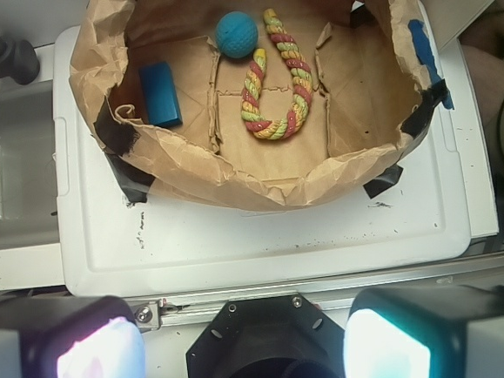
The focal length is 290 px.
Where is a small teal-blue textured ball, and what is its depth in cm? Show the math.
Pixel: (235, 30)
Edges: (216, 34), (258, 34)
Size in pixels = 258 − 216 = 42 px
Actual size ≈ 3.9 cm
Distance from the camera = focal length × actual size / size in pixels = 290 × 3.9 / 42 = 26.9 cm
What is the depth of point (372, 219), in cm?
27.9
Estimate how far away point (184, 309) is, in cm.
28.1
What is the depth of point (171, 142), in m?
0.156
